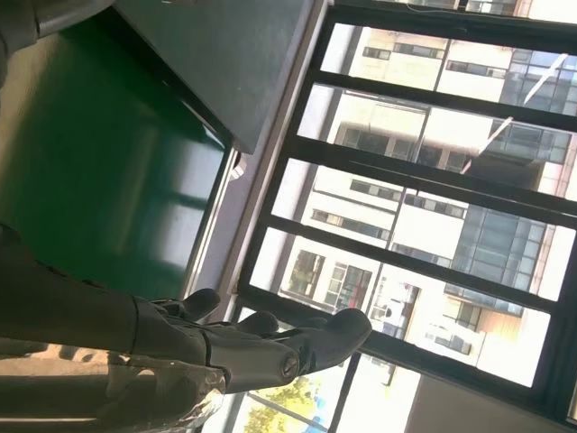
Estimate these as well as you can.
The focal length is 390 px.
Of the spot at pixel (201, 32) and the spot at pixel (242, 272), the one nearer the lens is the spot at pixel (201, 32).
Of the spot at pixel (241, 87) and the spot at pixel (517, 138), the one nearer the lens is the spot at pixel (241, 87).
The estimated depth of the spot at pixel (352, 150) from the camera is 2.9 metres.
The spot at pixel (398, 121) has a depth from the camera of 2.9 metres.
